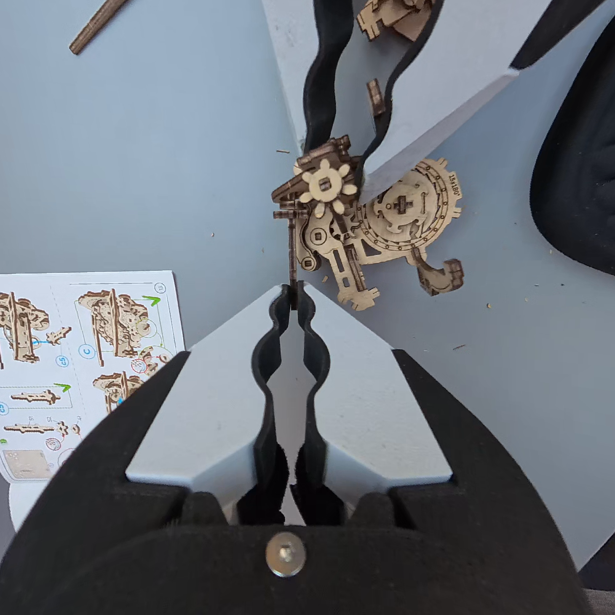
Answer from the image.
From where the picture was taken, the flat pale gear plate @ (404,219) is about 148 mm away.
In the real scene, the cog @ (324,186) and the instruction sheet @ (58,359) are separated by 198 mm, point to point.
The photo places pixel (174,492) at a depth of 61 mm.
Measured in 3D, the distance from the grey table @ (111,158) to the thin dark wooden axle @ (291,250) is 106 mm.
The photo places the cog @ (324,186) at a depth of 109 mm.
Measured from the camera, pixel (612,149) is 157 mm away.
